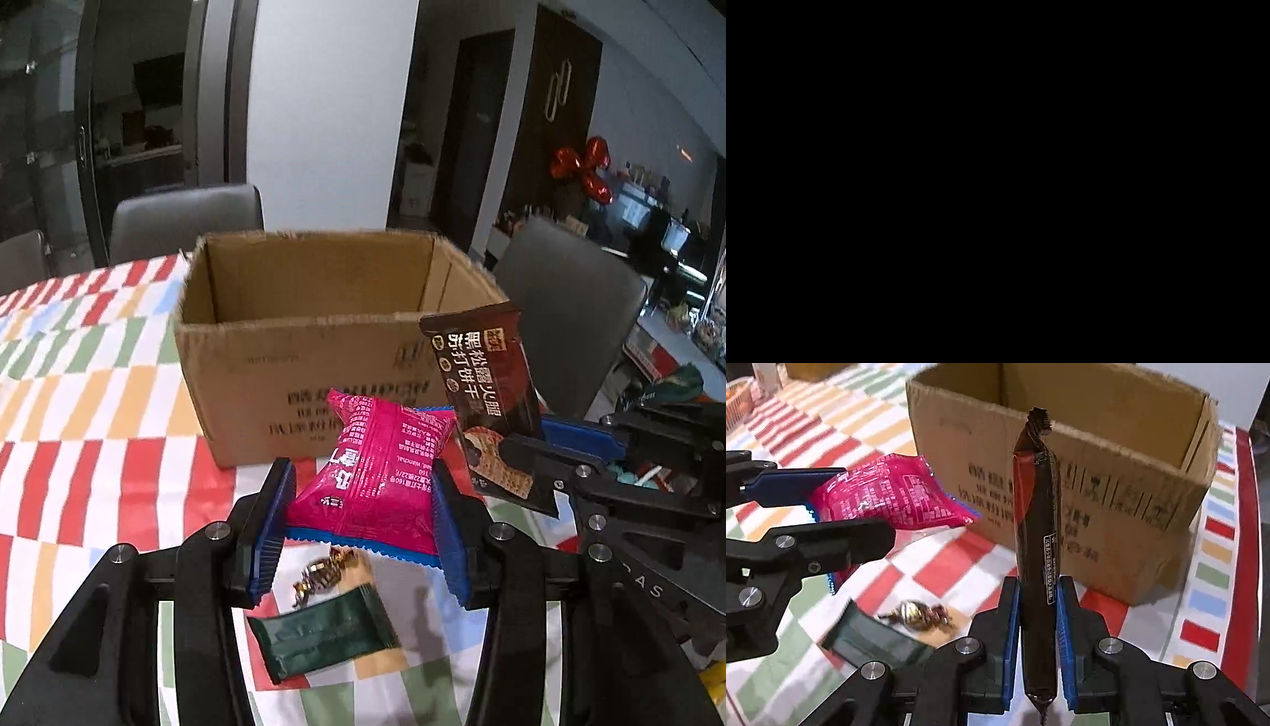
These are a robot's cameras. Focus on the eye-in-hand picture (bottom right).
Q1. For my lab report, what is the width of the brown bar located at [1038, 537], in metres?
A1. About 0.015 metres

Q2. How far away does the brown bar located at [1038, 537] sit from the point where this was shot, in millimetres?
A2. About 105 millimetres

